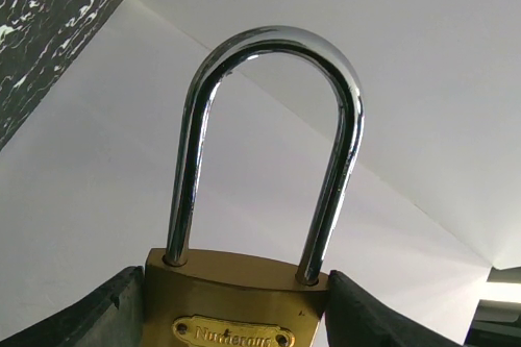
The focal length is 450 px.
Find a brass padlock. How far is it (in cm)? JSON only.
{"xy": [234, 304], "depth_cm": 13.4}
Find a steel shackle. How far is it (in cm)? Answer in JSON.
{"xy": [269, 39], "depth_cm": 11.2}
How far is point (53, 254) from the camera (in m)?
0.81
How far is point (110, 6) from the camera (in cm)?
81.6
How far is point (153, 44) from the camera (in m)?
0.89
